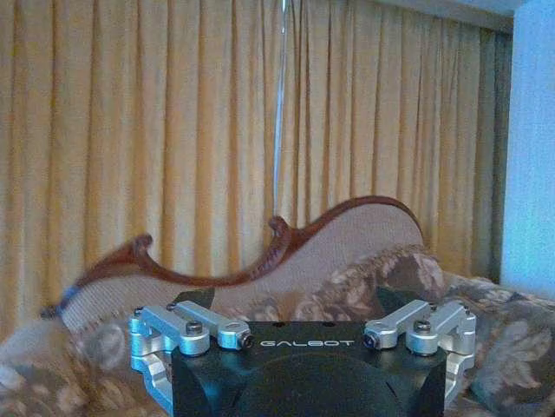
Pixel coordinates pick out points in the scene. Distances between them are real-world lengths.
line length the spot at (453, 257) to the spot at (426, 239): 0.3 metres
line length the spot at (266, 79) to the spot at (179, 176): 0.8 metres
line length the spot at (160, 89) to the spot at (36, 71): 0.6 metres
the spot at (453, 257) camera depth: 2.5 metres
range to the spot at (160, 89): 1.8 metres
